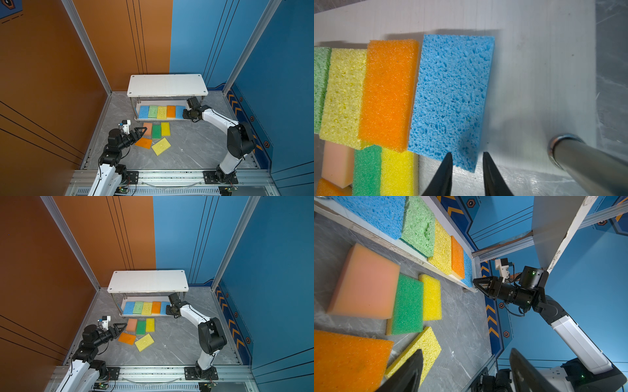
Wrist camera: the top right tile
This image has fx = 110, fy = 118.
Operator: how far is the hand from the shiny round post at pixel [586, 161] at the finger tips
Robot: approx. 8.2 centimeters
